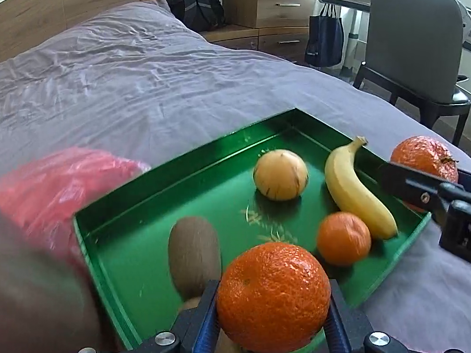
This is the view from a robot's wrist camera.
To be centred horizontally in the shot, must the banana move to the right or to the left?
left
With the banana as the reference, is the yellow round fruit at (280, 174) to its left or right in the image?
left
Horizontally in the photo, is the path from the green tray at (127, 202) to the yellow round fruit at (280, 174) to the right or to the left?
right
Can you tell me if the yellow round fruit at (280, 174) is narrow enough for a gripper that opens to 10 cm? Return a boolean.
true
